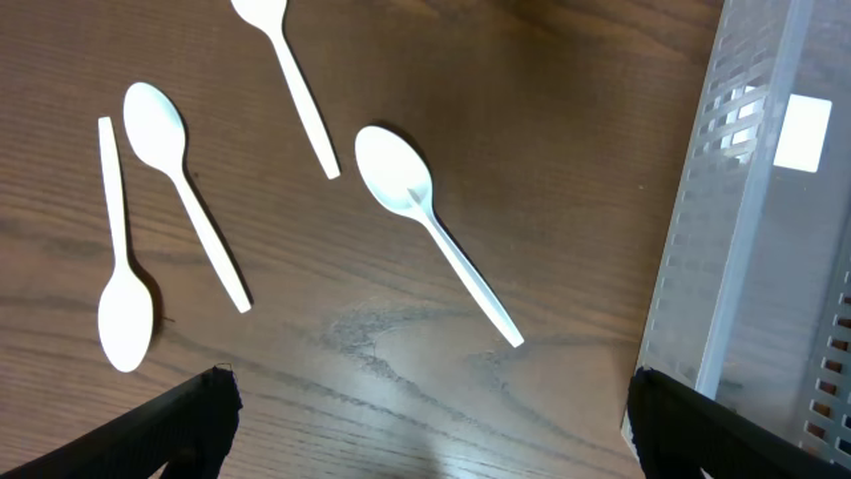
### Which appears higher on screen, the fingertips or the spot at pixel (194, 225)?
the spot at pixel (194, 225)

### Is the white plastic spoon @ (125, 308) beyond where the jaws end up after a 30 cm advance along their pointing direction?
no

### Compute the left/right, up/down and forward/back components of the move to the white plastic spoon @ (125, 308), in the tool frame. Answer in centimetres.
19.9 cm left; 9.2 cm down; 16.2 cm forward

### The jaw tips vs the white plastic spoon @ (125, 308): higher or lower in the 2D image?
lower

